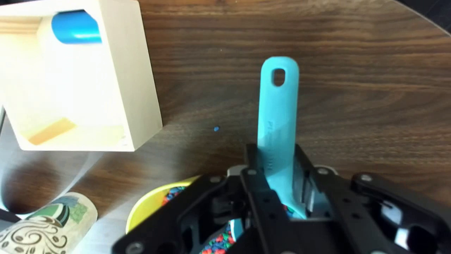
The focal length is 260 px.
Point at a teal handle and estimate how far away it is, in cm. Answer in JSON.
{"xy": [278, 113], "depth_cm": 15.2}
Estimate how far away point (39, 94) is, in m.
0.285
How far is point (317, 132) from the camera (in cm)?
25.9
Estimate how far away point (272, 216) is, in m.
0.089
